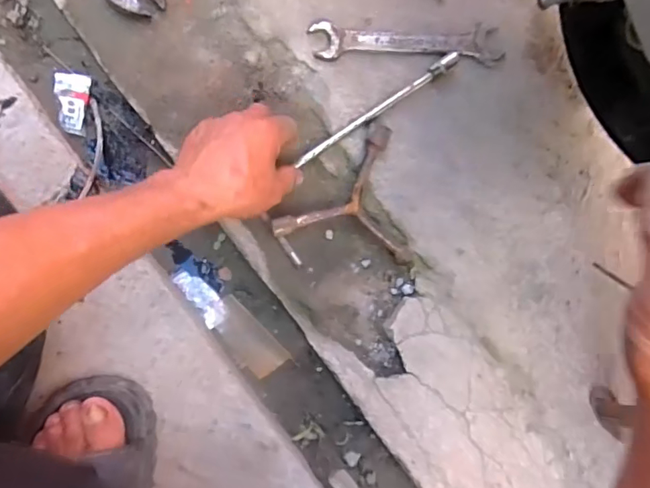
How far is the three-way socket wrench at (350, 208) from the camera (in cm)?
51.4
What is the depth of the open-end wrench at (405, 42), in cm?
52.8
